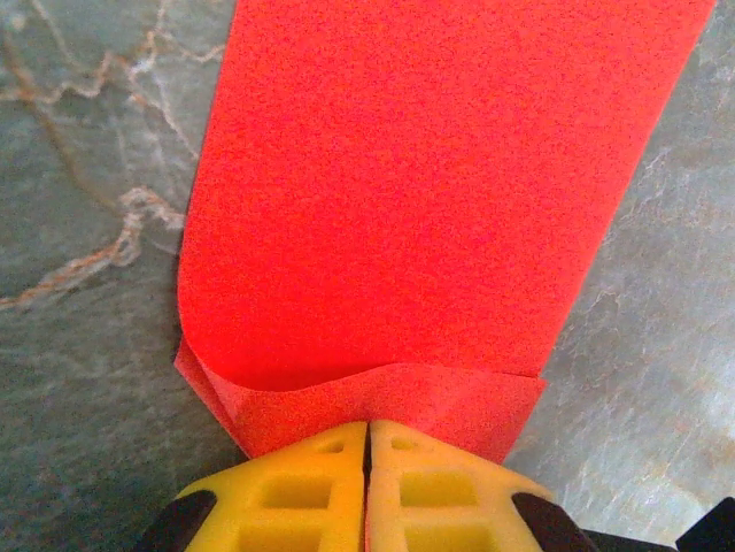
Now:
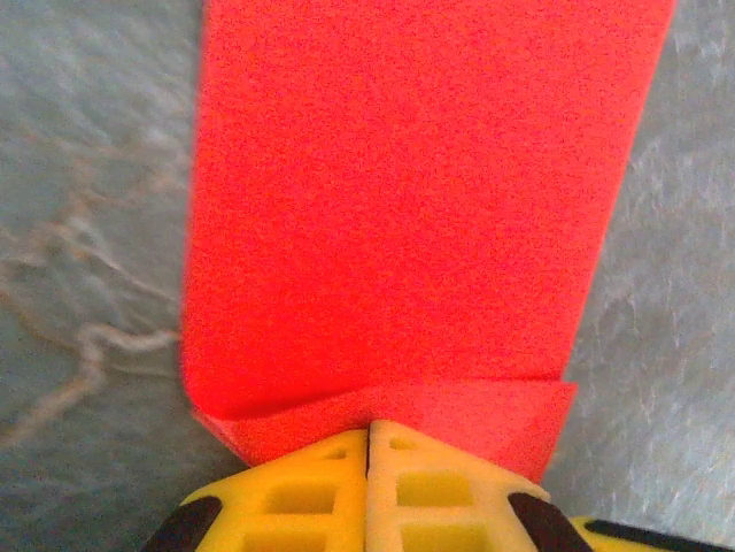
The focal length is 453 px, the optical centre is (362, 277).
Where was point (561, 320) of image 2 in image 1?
[562, 301]
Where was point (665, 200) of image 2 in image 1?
[662, 209]
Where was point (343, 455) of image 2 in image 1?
moved
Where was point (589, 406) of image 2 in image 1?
[565, 395]
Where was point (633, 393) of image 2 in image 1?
[601, 391]
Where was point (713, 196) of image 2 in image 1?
[698, 216]
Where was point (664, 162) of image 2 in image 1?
[668, 171]
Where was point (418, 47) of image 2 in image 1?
out of view
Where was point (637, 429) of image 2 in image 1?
[598, 427]
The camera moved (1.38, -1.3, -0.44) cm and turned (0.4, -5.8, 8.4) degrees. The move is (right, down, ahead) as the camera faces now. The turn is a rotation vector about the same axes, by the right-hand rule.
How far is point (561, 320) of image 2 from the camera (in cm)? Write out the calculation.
Match in image 1: (562, 301)
Lens distortion: small
Corrected for the turn = (562, 301) rotated by (-0.4, 5.8, -8.4) degrees = (621, 271)
Shift in x = 621 - 561 = 60 px
Pixels from centre = 621 - 362 = 259 px
Depth = (focal length · move right - pixels from centre · move ahead) / shift = (453 · 1.38 - 259 · (-0.44)) / 60 = (625.14 - (-113.96)) / 60 = 739.1 / 60 = 12.3 cm
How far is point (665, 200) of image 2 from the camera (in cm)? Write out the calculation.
Match in image 1: (662, 209)
Lens distortion: small
Corrected for the turn = (662, 209) rotated by (-0.4, 5.8, -8.4) degrees = (718, 157)
Shift in x = 718 - 665 = 53 px
Pixels from centre = 718 - 362 = 356 px
Depth = (focal length · move right - pixels from centre · move ahead) / shift = (453 · 1.38 - 356 · (-0.44)) / 53 = (625.14 - (-156.64)) / 53 = 781.78 / 53 = 14.8 cm
